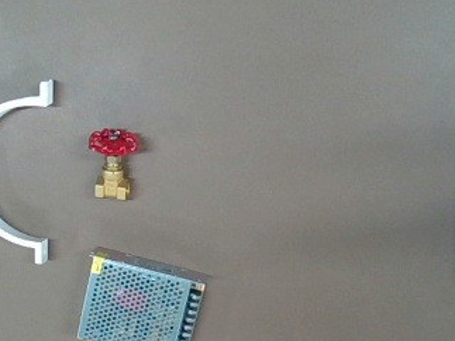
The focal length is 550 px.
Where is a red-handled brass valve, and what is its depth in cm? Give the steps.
Location: (114, 143)
Opposite edges: (113, 128), (113, 197)
Span in pixels = 197 - 128 = 69 px
Physical span ≈ 7.3 cm
Depth = focal length × physical span / span in pixels = 550 × 7.3 / 69 = 58.2 cm
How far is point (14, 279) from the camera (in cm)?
63.6
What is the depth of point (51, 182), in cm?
60.9
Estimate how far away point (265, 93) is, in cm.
57.6
